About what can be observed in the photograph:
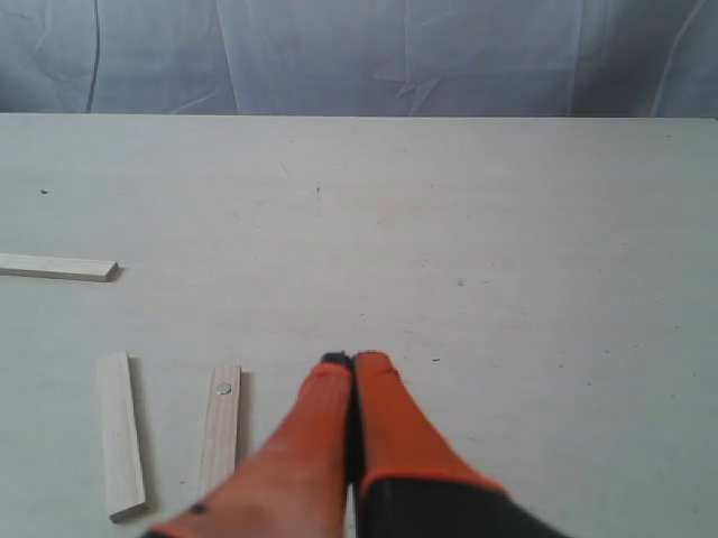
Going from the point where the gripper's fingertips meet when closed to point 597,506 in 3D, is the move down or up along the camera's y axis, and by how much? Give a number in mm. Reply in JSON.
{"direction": "down", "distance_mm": 96}

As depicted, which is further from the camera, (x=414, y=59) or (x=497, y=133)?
(x=414, y=59)

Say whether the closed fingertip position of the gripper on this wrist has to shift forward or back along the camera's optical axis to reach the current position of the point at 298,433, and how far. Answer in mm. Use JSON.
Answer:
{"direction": "back", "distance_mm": 37}

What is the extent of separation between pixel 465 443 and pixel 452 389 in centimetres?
3.7

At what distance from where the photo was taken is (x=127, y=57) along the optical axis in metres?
0.779

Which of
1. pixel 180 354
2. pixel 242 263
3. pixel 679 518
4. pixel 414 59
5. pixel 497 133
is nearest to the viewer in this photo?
pixel 679 518

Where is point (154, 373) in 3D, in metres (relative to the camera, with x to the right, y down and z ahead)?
(-0.127, 0.081, 0.347)

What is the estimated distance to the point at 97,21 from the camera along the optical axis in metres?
0.752

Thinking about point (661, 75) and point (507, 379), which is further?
point (661, 75)

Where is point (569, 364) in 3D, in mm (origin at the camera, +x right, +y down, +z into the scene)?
(132, 75, 345)

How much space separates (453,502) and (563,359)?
30.9 cm

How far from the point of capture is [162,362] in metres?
0.354

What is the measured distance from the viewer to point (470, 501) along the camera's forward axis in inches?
2.63

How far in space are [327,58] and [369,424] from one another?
711mm

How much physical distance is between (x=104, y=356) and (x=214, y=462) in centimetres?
11.7

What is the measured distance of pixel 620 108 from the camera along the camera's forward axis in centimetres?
76.6

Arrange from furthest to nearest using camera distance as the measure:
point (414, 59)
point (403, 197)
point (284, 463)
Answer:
point (414, 59) → point (403, 197) → point (284, 463)

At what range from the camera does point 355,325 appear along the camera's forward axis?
1.239 ft

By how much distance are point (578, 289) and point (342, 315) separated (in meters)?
0.172

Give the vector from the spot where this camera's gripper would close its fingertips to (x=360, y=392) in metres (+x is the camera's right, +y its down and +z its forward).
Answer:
(0.001, -0.006, -0.023)

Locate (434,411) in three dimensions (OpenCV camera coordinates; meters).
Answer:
(0.044, 0.096, 0.318)

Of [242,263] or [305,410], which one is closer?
[305,410]

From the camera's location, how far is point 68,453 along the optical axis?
0.302 meters

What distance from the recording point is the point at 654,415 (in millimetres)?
314

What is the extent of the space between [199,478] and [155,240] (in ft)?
0.771

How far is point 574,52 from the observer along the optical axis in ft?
2.364

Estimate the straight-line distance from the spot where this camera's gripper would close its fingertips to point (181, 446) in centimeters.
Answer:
22.2
